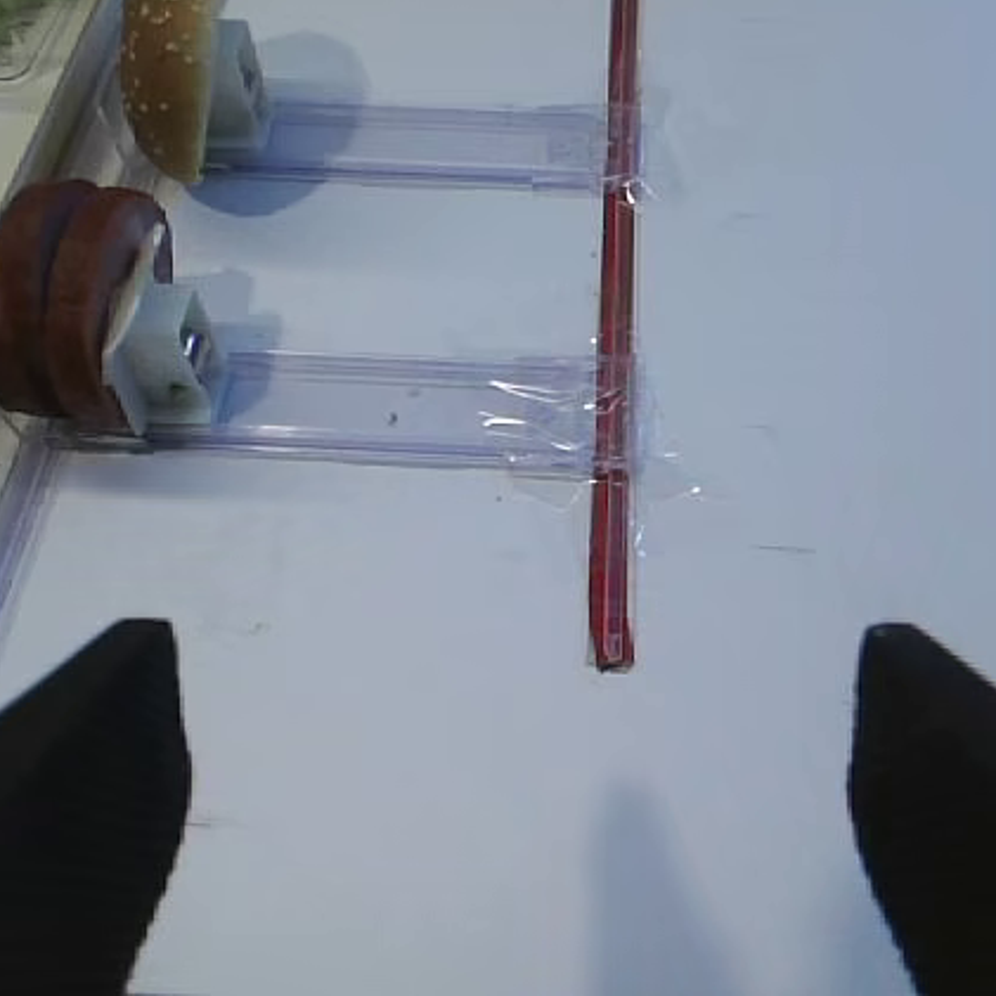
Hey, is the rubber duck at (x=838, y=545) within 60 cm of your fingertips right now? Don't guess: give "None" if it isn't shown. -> None
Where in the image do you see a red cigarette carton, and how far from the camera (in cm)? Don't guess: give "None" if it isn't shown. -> None
